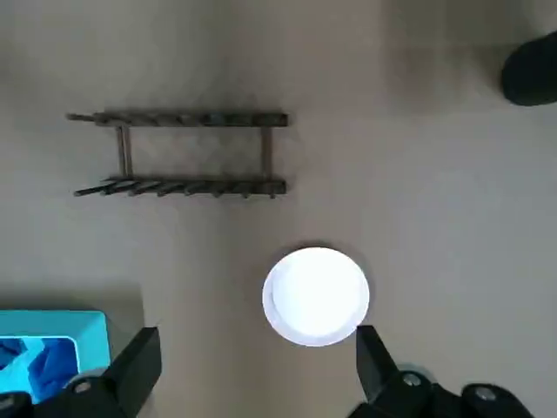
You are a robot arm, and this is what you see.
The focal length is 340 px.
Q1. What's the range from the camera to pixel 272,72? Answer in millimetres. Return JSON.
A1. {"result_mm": 528}

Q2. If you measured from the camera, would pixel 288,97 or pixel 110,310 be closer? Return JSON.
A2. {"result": "pixel 288,97"}

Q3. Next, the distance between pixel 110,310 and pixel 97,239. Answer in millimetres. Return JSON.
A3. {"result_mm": 135}

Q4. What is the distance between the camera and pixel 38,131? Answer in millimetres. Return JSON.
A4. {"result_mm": 558}

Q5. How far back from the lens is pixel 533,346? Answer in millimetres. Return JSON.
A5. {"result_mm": 604}

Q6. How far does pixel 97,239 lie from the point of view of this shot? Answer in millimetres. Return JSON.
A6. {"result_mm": 591}

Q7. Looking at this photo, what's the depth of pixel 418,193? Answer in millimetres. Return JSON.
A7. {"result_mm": 559}

